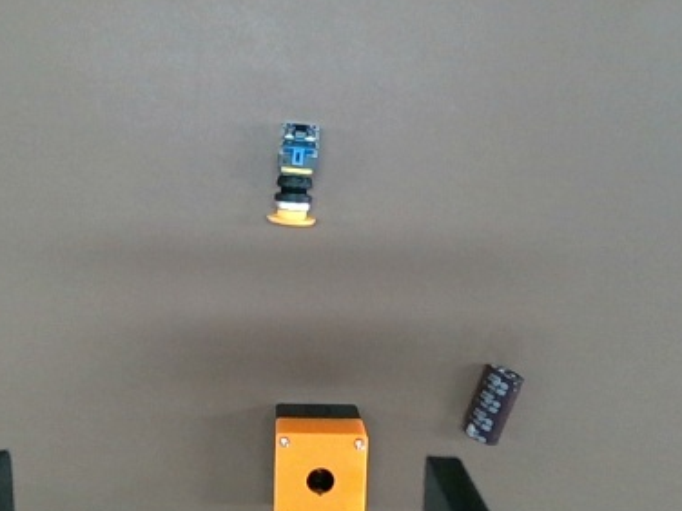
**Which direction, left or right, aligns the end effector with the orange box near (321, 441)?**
Right

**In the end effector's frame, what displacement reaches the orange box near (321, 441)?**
Right by 5.4 cm; down by 16.0 cm; forward by 37.2 cm

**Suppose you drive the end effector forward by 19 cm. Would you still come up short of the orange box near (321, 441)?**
Yes

